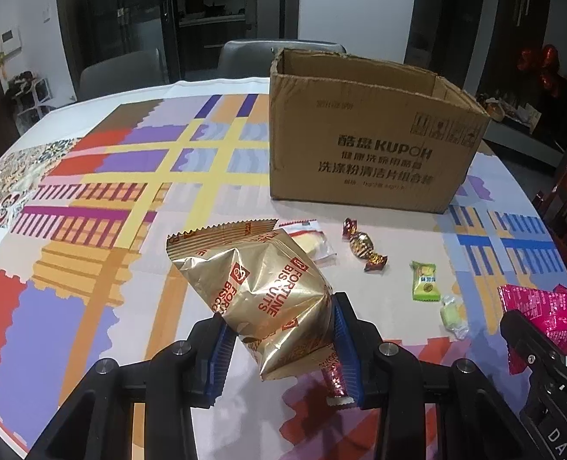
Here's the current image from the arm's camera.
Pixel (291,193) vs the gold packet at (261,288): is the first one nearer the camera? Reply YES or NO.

NO

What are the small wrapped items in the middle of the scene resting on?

A striped table surface

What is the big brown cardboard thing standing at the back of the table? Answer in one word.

Box

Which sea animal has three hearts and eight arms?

An octopus

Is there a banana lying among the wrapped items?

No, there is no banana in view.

